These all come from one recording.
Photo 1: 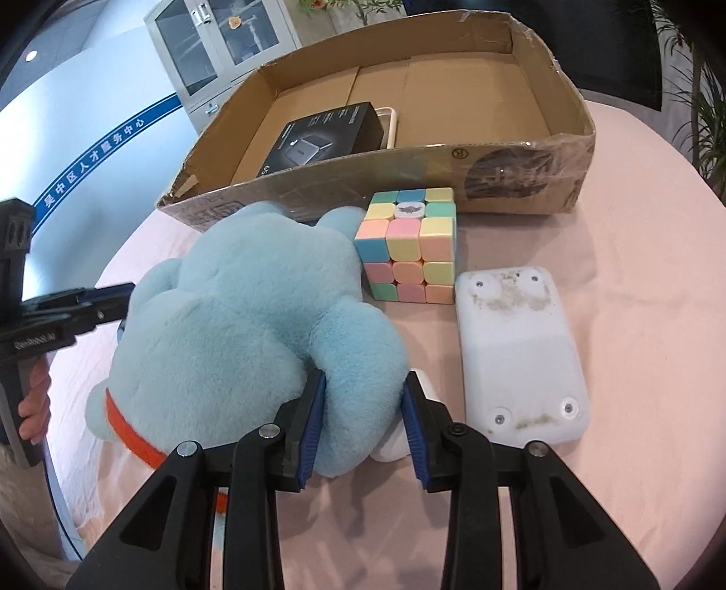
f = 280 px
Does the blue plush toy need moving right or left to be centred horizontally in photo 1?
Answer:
right
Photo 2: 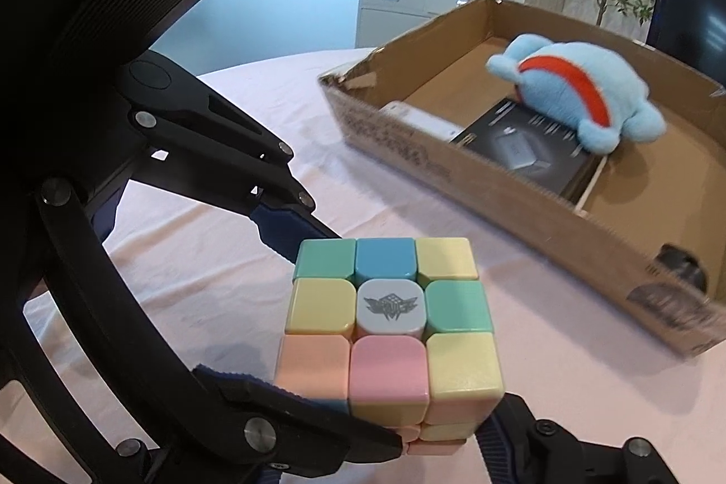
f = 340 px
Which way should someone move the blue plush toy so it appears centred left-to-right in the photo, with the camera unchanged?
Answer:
left
